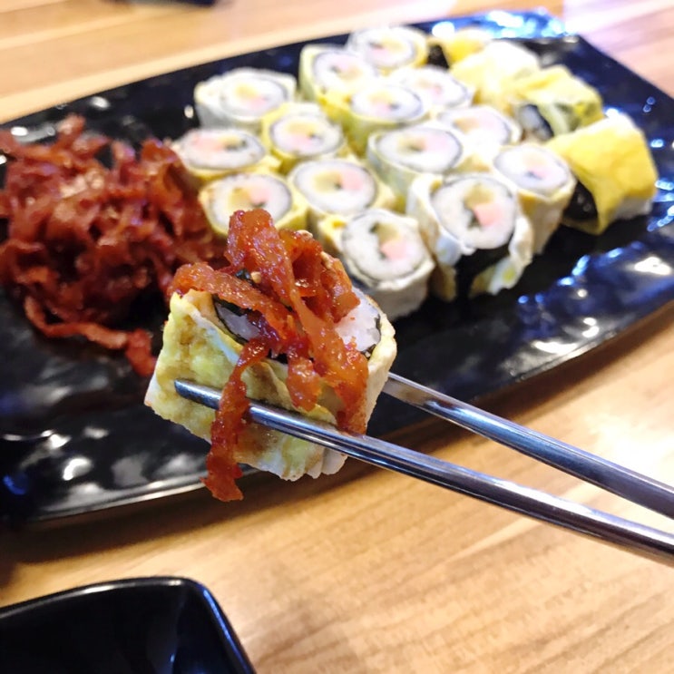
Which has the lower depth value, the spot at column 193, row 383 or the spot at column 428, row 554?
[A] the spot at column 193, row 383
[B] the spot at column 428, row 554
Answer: A
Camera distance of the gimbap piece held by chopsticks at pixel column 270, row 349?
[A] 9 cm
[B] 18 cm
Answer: B
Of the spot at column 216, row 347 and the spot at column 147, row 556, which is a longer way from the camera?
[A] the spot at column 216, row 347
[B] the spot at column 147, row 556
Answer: B
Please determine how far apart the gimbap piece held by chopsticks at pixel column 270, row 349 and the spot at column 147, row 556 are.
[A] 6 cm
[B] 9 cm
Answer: B
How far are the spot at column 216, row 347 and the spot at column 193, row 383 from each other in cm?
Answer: 1 cm.
